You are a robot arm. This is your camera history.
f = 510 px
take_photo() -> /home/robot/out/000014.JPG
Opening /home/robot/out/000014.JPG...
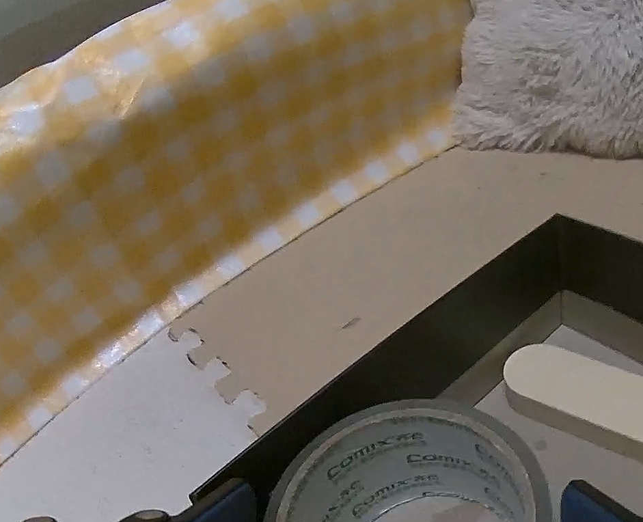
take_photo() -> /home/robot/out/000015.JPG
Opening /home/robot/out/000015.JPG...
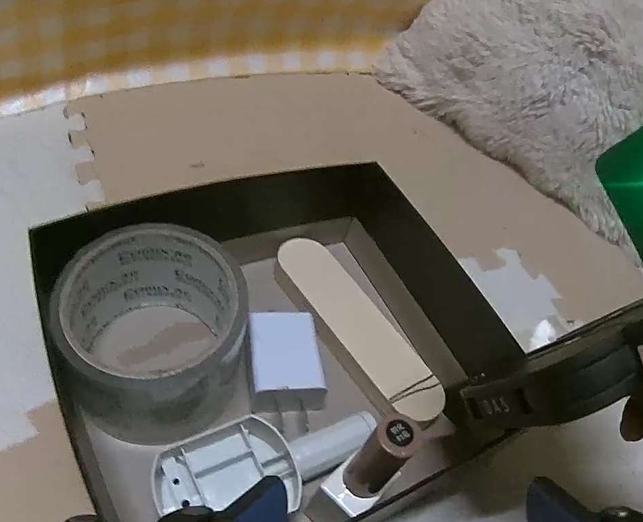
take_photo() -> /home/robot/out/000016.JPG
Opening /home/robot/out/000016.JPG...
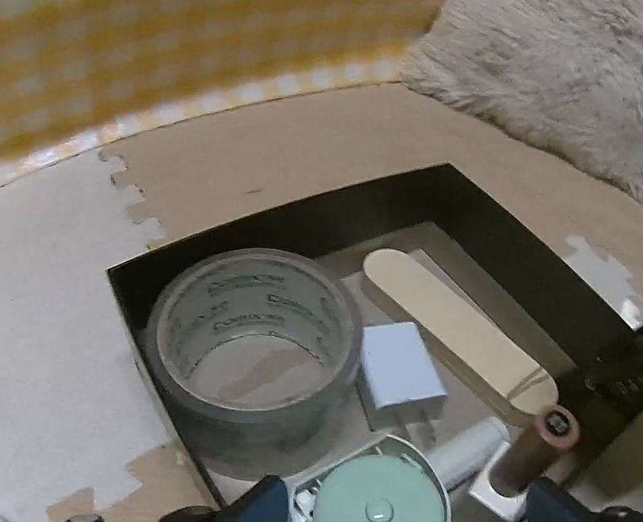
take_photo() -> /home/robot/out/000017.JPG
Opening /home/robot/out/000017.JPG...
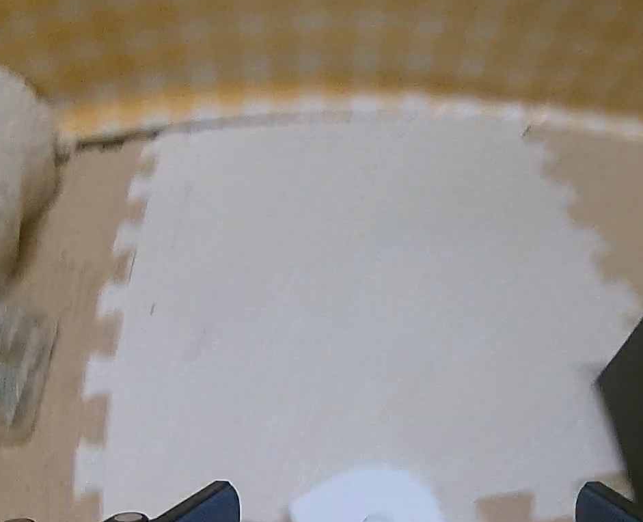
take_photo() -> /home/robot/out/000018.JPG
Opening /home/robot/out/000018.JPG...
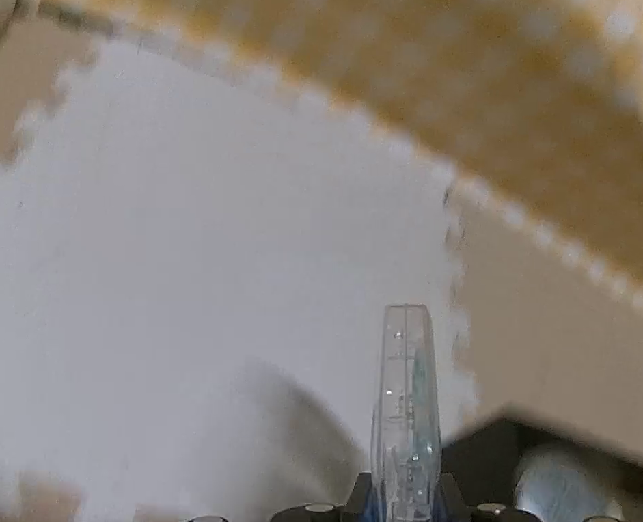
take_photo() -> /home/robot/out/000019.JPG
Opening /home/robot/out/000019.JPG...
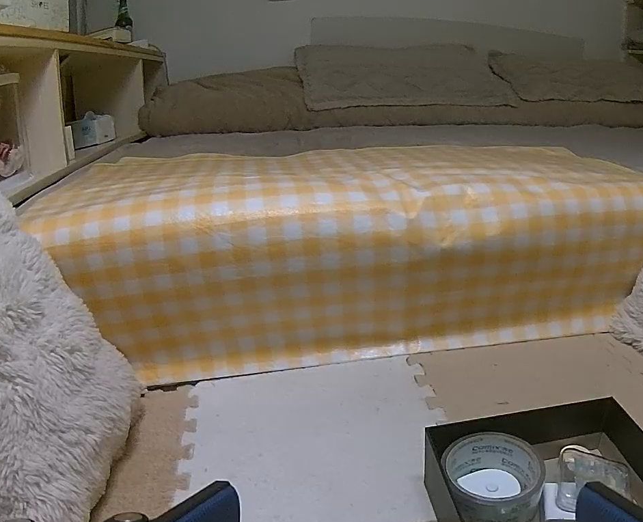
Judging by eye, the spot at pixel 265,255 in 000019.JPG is 22.6 inches from the camera.
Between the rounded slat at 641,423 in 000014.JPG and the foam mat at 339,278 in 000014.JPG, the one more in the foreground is the rounded slat.
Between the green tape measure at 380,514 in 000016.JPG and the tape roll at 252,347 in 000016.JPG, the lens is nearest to the green tape measure.
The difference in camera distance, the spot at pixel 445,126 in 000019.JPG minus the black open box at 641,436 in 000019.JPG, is 49.5 inches.
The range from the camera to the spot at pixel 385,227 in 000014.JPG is 15.6 inches.
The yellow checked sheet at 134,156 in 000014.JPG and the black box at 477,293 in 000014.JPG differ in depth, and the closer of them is the black box.
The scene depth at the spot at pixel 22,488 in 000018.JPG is 5.7 inches.
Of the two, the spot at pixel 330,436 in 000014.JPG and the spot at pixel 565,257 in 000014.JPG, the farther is the spot at pixel 565,257 in 000014.JPG.
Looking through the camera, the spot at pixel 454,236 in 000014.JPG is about 13.9 inches away.
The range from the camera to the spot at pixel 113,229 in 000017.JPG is 11.6 inches.
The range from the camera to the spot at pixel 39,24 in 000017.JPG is 11.2 inches.
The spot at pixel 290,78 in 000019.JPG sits 67.3 inches from the camera.
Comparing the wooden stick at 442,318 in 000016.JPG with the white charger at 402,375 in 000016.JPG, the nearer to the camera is the white charger.
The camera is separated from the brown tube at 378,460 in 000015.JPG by 6.4 inches.
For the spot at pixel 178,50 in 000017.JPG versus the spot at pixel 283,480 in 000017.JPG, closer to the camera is the spot at pixel 283,480 in 000017.JPG.
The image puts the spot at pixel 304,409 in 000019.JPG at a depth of 22.5 inches.
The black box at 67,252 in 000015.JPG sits 9.0 inches from the camera.
